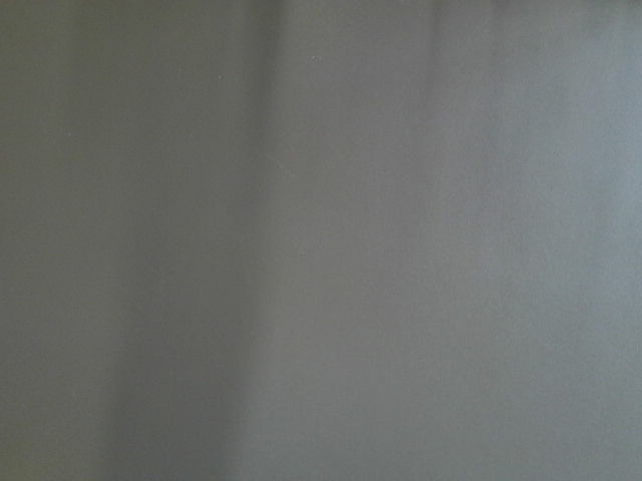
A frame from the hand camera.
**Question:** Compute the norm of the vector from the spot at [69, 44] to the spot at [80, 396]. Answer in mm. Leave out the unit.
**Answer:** 242

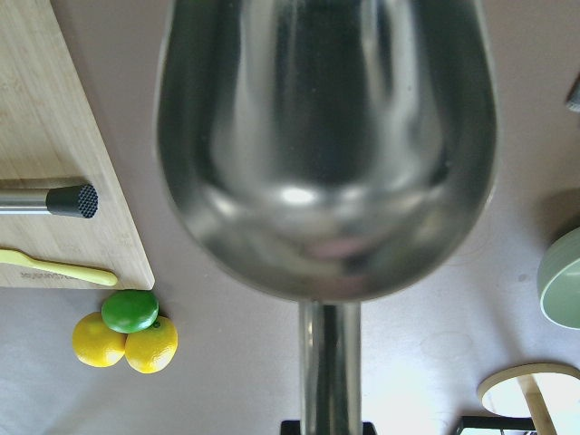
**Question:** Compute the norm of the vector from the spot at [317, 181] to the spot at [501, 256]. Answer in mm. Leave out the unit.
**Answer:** 429

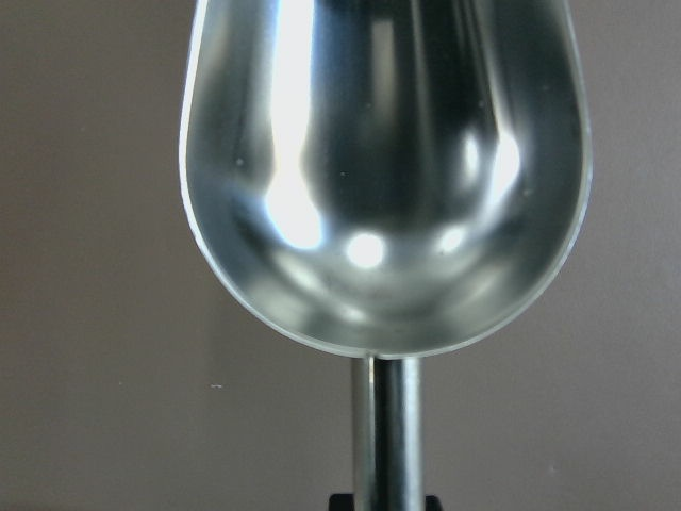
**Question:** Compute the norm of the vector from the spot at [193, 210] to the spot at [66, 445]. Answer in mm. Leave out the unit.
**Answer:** 231

